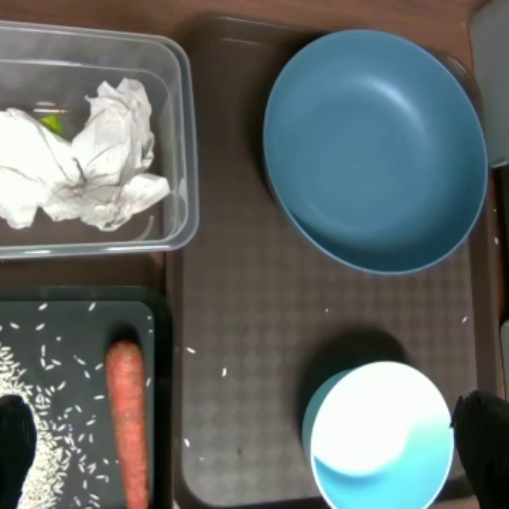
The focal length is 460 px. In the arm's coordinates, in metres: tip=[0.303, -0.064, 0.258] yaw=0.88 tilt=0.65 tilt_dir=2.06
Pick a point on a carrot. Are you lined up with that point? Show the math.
Carrot: at (122, 358)
Where the gripper would land if lowered straight down: (142, 348)
Gap right in the image: about -0.013 m
Gap up in the image: about -0.007 m
Image right, in the arm's axes = (cos(yaw), sin(yaw)) = (cos(0.88), sin(0.88)) = (0.637, 0.771)
Image up, in the arm's axes = (-sin(yaw), cos(yaw)) = (-0.771, 0.637)
Move = gap right * image right + gap up * image up = -0.013 * (0.637, 0.771) + (-0.007) * (-0.771, 0.637) = (-0.003, -0.014) m
New position = tip + move = (0.303, -0.064) + (-0.003, -0.014) = (0.300, -0.078) m
Distance to move = sqrt((-0.003)^2 + (-0.014)^2) = 0.014 m
Lined up (within 0.02 m)? 0.014 < 0.02, so yes
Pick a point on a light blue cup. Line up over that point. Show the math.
Light blue cup: at (376, 417)
Where the gripper would land if lowered straight down: (142, 348)
Gap right in the image: about 0.200 m
Gap up in the image: about -0.062 m
Image right, in the arm's axes = (cos(yaw), sin(yaw)) = (cos(0.88), sin(0.88)) = (0.637, 0.771)
Image up, in the arm's axes = (-sin(yaw), cos(yaw)) = (-0.771, 0.637)
Move = gap right * image right + gap up * image up = 0.200 * (0.637, 0.771) + (-0.062) * (-0.771, 0.637) = (0.175, 0.115) m
New position = tip + move = (0.303, -0.064) + (0.175, 0.115) = (0.478, 0.051) m
Distance to move = sqrt(0.175^2 + 0.115^2) = 0.209 m
Lined up before moving (within 0.02 m)? 0.209 >= 0.02, so no
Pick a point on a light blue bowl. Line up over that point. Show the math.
Light blue bowl: at (373, 143)
Where the gripper would land if lowered straight down: (142, 348)
Gap right in the image: about 0.203 m
Gap up in the image: about 0.182 m
Image right, in the arm's axes = (cos(yaw), sin(yaw)) = (cos(0.88), sin(0.88)) = (0.637, 0.771)
Image up, in the arm's axes = (-sin(yaw), cos(yaw)) = (-0.771, 0.637)
Move = gap right * image right + gap up * image up = 0.203 * (0.637, 0.771) + 0.182 * (-0.771, 0.637) = (-0.011, 0.272) m
New position = tip + move = (0.303, -0.064) + (-0.011, 0.272) = (0.292, 0.208) m
Distance to move = sqrt((-0.011)^2 + 0.272^2) = 0.272 m
Lined up before moving (within 0.02 m)? 0.272 >= 0.02, so no
